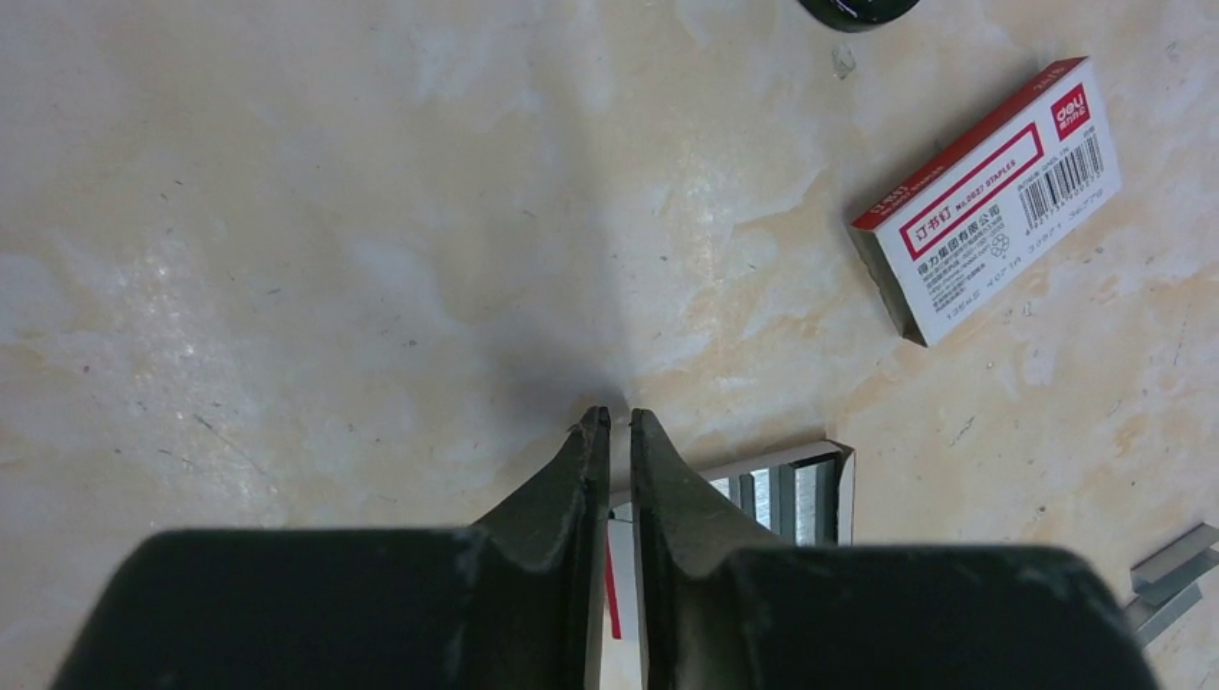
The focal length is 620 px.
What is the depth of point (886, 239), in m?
0.15
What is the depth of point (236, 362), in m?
0.13
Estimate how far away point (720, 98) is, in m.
0.14
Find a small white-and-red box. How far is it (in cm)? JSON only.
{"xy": [1022, 178], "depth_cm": 15.2}
